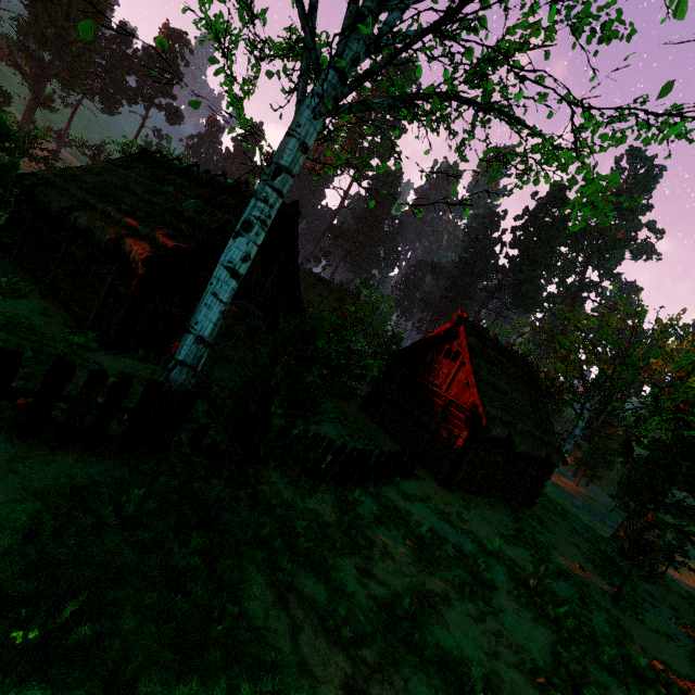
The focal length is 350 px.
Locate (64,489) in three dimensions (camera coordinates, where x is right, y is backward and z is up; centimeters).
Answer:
(-378, -465, -190)

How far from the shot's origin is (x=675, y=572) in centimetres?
3033

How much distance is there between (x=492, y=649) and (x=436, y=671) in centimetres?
209

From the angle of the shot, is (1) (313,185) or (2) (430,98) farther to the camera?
(1) (313,185)

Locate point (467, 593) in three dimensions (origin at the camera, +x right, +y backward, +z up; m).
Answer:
(2.94, -8.50, -6.02)

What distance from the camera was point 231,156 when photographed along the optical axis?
75750mm

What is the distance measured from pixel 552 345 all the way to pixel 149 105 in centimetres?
7367

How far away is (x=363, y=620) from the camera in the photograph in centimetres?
595

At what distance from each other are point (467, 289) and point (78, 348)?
66.2 meters

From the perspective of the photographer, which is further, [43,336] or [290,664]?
[43,336]

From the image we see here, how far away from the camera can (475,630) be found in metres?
7.49

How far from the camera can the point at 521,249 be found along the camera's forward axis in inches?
2419

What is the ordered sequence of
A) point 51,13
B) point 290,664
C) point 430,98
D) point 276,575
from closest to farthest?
point 290,664
point 276,575
point 430,98
point 51,13

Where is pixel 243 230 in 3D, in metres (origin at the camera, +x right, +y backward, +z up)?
(-2.00, -6.71, 2.25)

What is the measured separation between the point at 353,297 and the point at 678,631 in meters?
31.7

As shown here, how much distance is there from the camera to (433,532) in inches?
432

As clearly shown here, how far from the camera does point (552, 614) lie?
30.9 ft

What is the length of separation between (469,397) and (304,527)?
12.6 metres

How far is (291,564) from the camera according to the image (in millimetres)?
5879

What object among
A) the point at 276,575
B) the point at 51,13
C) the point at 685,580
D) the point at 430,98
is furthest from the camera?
the point at 51,13

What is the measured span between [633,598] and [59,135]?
87.9 meters

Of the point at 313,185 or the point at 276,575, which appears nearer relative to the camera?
the point at 276,575

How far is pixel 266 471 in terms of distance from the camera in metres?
8.07
